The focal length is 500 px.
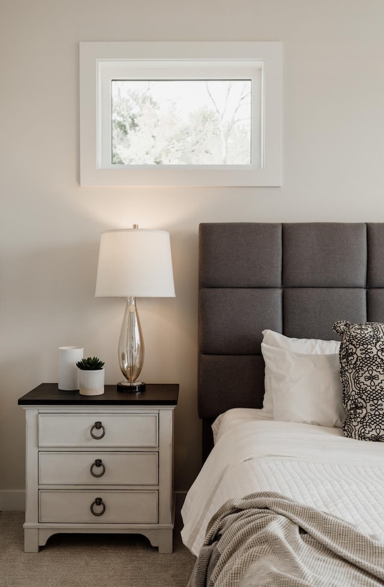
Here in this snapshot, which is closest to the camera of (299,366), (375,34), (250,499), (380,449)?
(250,499)

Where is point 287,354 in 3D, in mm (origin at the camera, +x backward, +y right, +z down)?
(-2166, 415, 268)

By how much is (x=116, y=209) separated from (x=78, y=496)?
1413 mm

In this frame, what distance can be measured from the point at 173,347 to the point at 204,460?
0.59m

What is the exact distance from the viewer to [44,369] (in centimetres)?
262

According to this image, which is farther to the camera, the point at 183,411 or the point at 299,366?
the point at 183,411

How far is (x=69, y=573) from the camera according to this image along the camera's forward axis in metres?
2.04

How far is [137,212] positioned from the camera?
2607 mm

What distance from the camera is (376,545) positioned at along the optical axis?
3.27ft

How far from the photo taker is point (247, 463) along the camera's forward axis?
1617mm

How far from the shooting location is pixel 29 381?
263cm

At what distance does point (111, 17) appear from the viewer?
8.44 feet

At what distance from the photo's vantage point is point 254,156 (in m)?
2.69

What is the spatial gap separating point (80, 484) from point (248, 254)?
131cm

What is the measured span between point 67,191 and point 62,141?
264 mm

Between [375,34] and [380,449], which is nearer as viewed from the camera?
[380,449]

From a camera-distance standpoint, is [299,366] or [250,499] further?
[299,366]

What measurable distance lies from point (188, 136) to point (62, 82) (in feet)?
2.32

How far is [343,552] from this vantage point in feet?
3.27

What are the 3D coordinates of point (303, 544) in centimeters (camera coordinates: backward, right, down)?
(-105, 24, 53)

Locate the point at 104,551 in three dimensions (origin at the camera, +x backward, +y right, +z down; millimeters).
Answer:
(-2211, -391, 1153)

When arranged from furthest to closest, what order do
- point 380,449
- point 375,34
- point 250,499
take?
point 375,34, point 380,449, point 250,499

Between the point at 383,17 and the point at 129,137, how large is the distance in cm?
145
